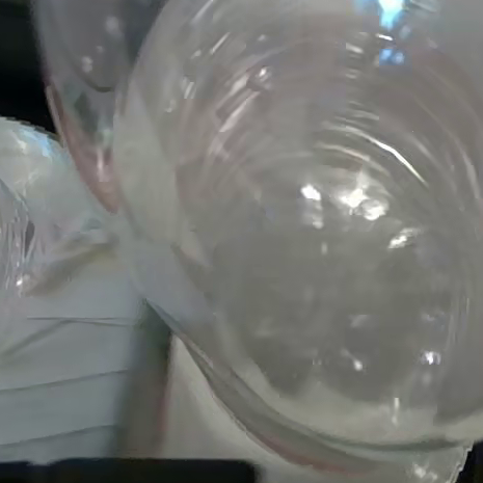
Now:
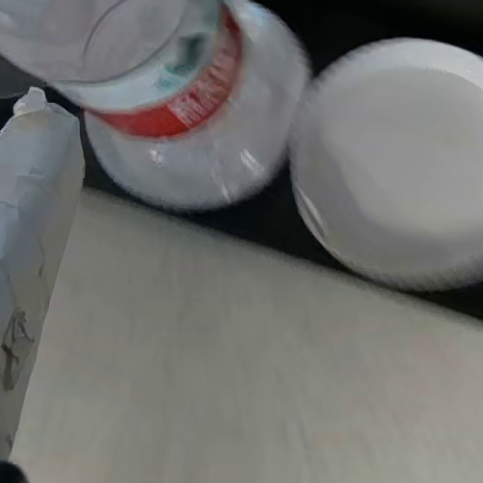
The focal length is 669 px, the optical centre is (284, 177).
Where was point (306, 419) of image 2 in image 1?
out of view
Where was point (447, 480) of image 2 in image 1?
out of view
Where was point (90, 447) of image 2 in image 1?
out of view
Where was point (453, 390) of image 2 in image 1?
out of view
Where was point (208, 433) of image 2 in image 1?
out of view
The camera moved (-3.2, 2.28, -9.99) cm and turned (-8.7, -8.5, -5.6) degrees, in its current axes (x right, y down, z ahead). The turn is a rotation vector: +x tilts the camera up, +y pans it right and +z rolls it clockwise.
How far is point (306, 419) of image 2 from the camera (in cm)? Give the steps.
Same point in image 1: out of view, so can't triangulate
Depth by eye ≈ 24.6 cm
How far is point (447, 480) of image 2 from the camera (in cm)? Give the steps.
Same point in image 1: out of view, so can't triangulate
Depth by eye ≈ 23.5 cm
